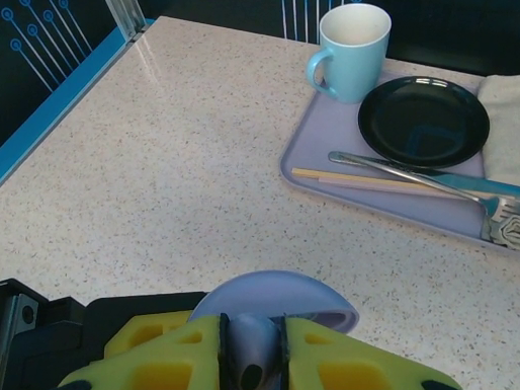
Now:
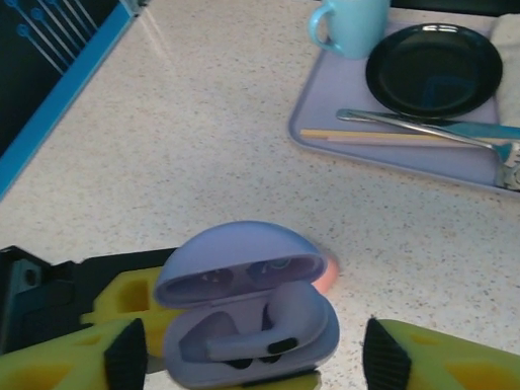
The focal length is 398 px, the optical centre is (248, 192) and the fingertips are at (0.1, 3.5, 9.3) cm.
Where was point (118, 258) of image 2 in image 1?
[131, 300]
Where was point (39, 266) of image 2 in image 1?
[37, 302]
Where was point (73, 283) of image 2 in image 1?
[81, 325]
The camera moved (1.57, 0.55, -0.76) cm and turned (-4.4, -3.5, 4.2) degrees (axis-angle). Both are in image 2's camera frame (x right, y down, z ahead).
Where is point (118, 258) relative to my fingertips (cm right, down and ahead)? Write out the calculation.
Match in image 1: (131, 300)
Lens distortion: small
Corrected for the turn = (131, 300) rotated by (4.4, 3.5, -4.2) degrees = (166, 274)
Disparity in x = 166 − 118 = 48 px
Pixels from centre = 166 − 248 = -82 px
Depth = (focal length × move right − pixels from centre × move ahead) ÷ disparity = (398 × 1.57 − (-82) × (-0.76)) ÷ 48 = (624.86 − 62.32) ÷ 48 = 562.54 ÷ 48 = 11.7 cm
Right of the camera = (x − centre x) × depth ÷ focal length = (118 − 248) × 11.7 ÷ 398 = -3.8 cm
Down from the camera = (y − centre y) × depth ÷ focal length = (258 − 192) × 11.7 ÷ 398 = 1.9 cm
Offset = (right, down, depth) − fingertips = (-3.8, 1.9, 11.7) − (0.1, 3.5, 9.3) = (-3.9, -1.6, 2.4) cm
Between the fingers? no
